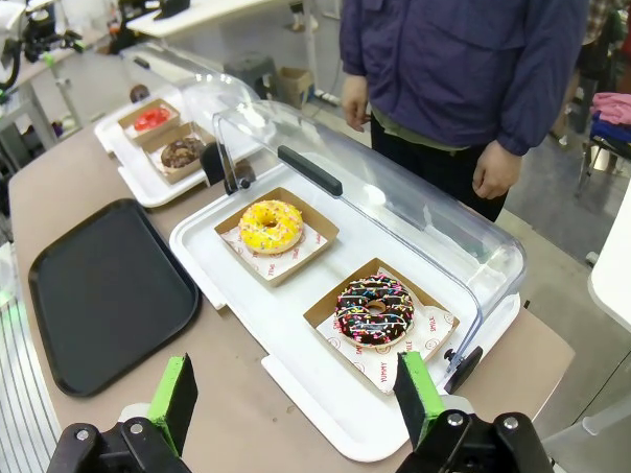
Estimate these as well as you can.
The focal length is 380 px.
depth of the point at (488, 302) - 285 mm
larger camera distance the point at (120, 113) or the point at (233, 176) - The point at (120, 113)
lens-to-point at (477, 402) distance - 381 mm
the point at (90, 321)/the point at (74, 66) farther from lens - The point at (74, 66)
Euclidean the point at (233, 176)–the point at (74, 66) - 3037 mm
